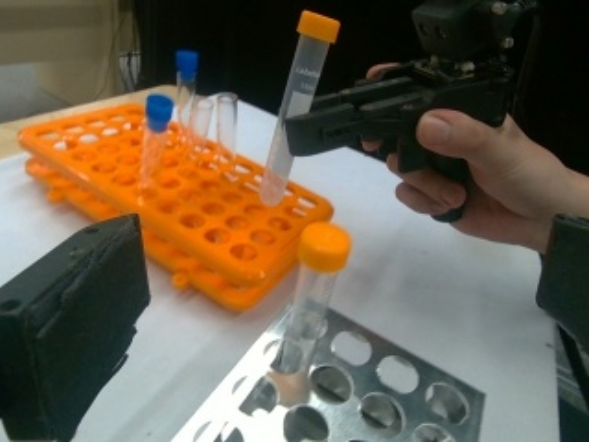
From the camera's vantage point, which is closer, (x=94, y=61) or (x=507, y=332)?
(x=507, y=332)

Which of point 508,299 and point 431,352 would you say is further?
point 508,299

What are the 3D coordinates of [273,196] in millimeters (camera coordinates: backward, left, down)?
(-257, 13, -16)

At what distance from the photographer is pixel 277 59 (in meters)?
1.235

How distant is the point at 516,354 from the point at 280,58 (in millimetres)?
1121

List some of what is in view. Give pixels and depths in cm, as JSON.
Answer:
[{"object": "orange rack", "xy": [186, 197], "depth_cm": 31.0}]

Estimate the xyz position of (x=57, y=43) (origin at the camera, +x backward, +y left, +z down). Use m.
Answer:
(-1.517, 0.897, -0.674)

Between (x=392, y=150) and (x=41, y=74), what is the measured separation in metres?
2.247

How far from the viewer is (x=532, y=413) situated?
263mm

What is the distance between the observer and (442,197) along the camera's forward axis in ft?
0.886

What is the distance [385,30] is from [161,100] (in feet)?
3.044

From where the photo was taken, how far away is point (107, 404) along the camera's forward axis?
0.709ft

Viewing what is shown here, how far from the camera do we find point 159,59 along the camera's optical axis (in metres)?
1.371

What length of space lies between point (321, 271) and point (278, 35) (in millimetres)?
1198

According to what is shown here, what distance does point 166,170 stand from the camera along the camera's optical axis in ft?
1.058

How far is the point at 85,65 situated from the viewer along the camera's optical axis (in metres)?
1.722

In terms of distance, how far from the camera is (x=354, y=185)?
1.544 feet

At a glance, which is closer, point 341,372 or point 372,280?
point 341,372
